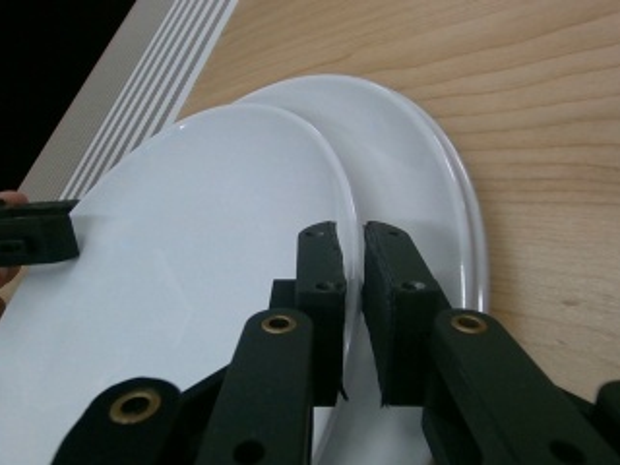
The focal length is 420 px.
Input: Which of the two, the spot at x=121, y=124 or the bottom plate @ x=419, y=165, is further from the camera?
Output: spot at x=121, y=124
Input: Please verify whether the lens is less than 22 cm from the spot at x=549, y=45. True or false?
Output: True
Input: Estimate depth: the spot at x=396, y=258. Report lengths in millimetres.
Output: 84
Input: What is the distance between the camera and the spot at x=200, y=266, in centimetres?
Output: 18.3
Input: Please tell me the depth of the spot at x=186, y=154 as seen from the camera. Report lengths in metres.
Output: 0.206
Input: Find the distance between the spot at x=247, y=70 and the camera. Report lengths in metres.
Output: 0.272
